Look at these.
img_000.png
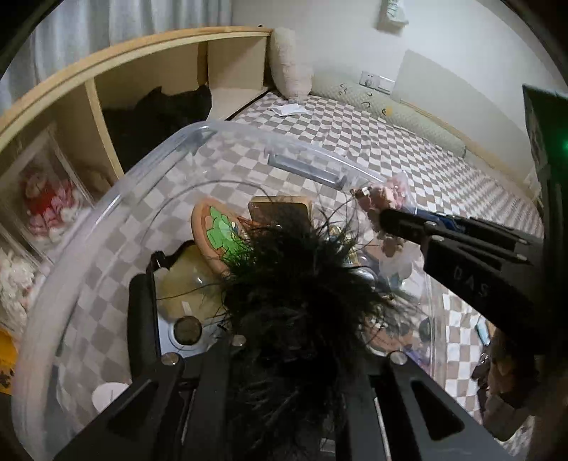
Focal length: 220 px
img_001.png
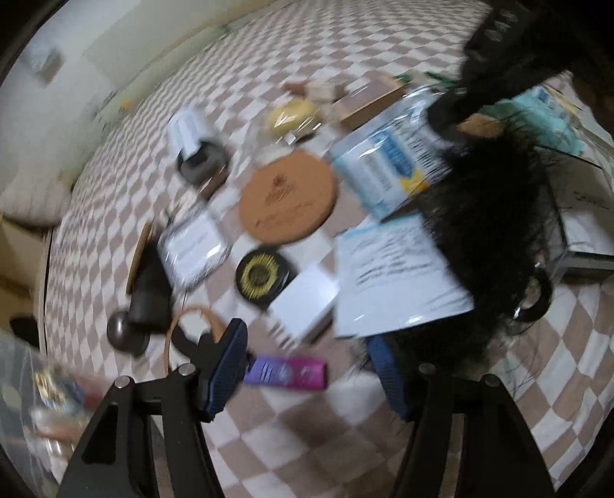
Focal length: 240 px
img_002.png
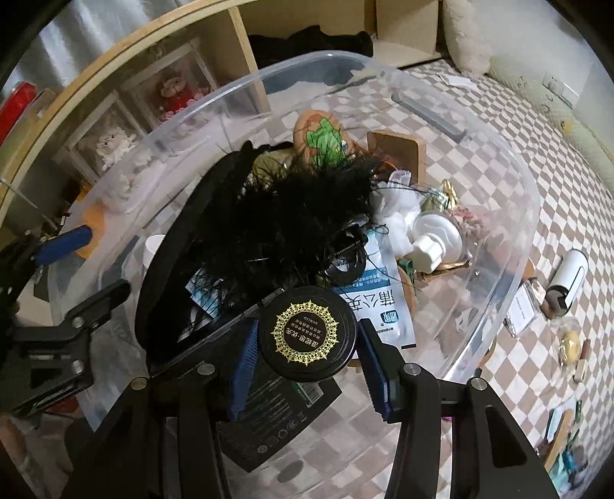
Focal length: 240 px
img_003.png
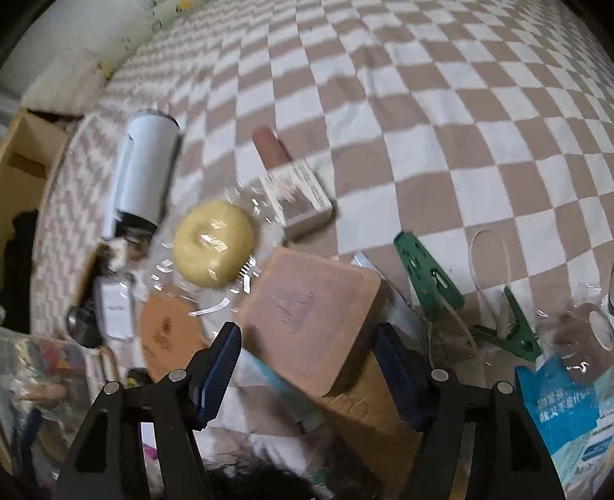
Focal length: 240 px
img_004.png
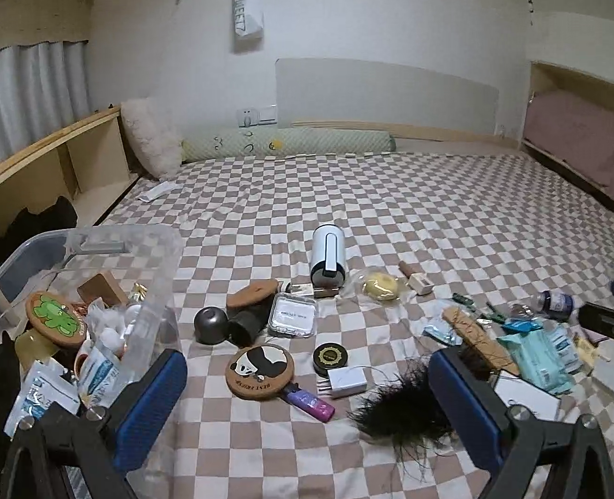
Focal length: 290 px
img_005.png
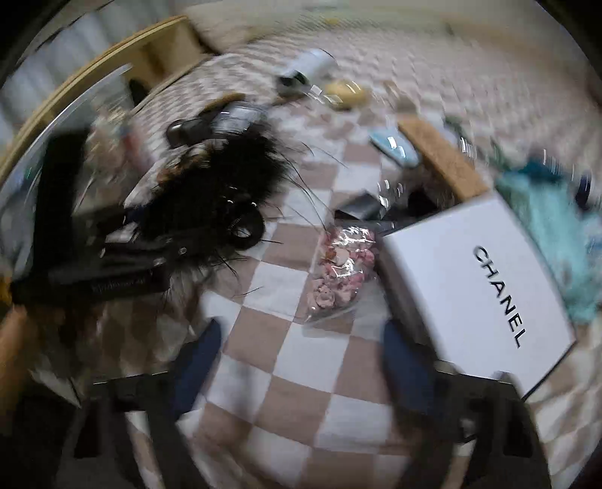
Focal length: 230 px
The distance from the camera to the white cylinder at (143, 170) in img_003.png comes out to 7.2 in.
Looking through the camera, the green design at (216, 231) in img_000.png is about 7.3 in away.
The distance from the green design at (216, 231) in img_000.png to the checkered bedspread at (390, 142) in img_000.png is 31.4 in.
